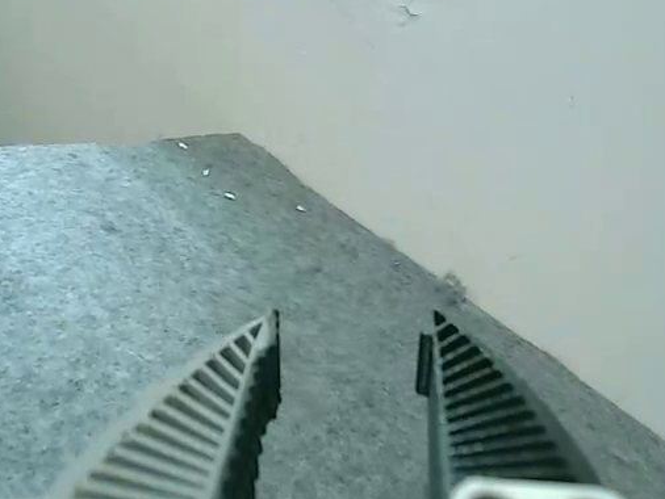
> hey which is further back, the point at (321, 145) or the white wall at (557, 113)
The point at (321, 145)
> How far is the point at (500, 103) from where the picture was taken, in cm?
Approx. 53.4 centimetres
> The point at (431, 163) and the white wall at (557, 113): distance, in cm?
Approx. 13.1 centimetres
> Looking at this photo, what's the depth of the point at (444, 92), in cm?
Approx. 56.3 centimetres
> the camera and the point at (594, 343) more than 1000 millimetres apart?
No
